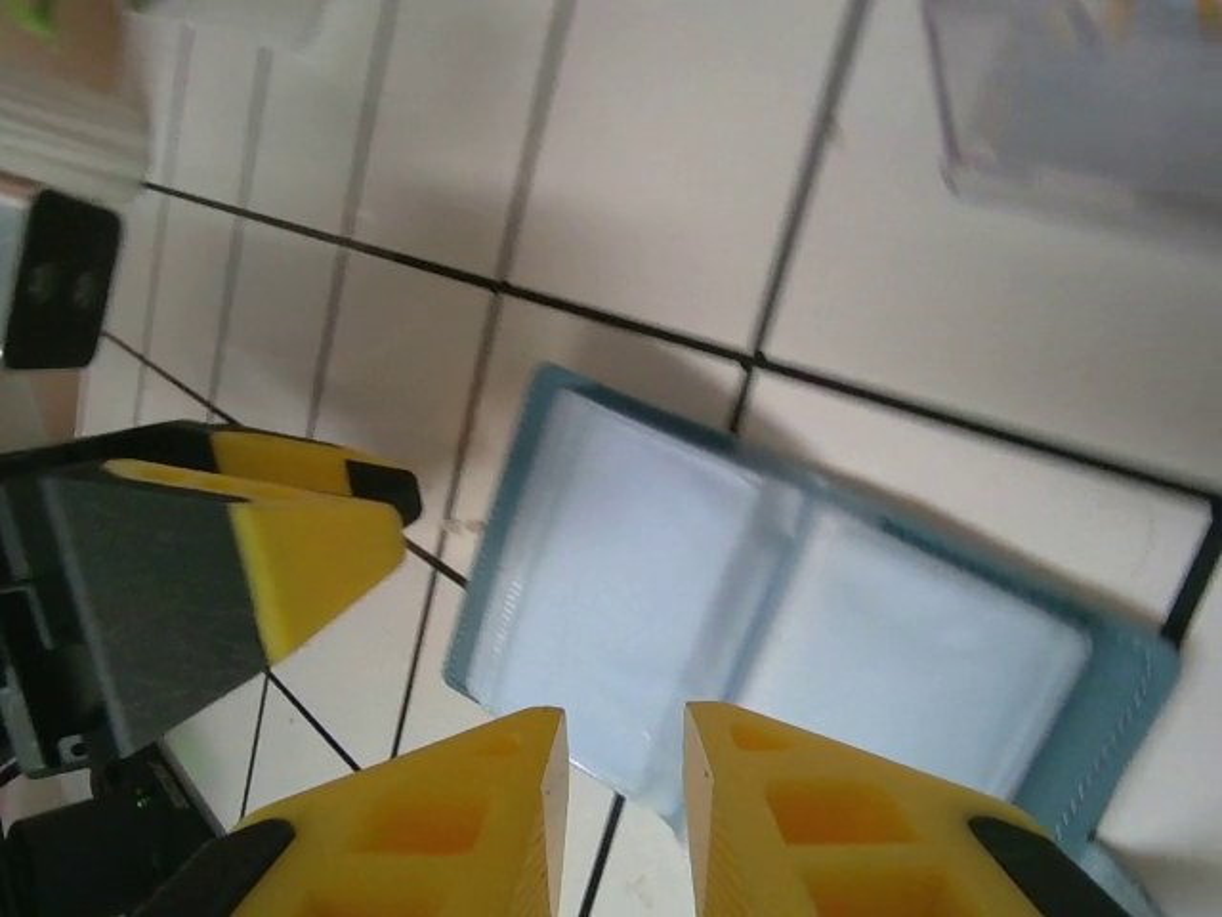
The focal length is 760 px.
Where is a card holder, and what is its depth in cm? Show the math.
Location: (669, 564)
Edge pixels: (484, 543), (1110, 793)
Span in the image = sqrt((1110 - 484)^2 + (793 - 543)^2) = 674 px
Physical span: about 15.2 cm
Depth = focal length * physical span / span in the image = 760 * 15.2 / 674 = 17.1 cm
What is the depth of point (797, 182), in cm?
18.1
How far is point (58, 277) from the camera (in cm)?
17.5
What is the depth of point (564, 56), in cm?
23.1
